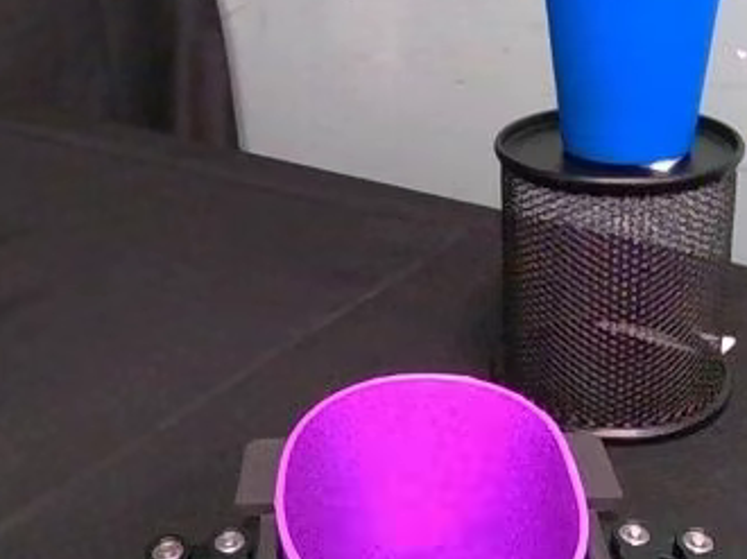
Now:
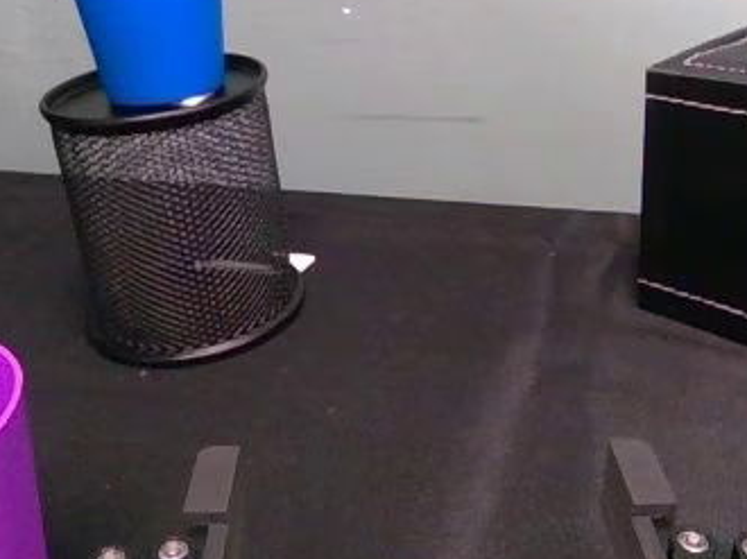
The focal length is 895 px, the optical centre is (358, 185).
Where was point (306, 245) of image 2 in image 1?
[729, 327]
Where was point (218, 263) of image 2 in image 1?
[655, 340]
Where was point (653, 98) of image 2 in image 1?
out of view
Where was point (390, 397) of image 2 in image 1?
out of view
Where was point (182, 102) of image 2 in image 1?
[649, 167]
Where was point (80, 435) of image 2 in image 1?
hidden
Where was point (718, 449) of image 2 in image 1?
out of view
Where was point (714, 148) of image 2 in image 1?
out of view
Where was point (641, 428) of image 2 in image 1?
out of view
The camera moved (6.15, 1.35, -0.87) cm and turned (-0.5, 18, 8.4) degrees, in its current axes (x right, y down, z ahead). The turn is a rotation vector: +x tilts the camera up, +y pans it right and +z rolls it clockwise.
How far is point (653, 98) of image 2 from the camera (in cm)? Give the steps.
Match in image 1: out of view, so can't triangulate
Estimated depth ≈ 30.9 cm
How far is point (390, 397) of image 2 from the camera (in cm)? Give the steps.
Match in image 1: out of view, so can't triangulate
Estimated depth ≈ 30.6 cm
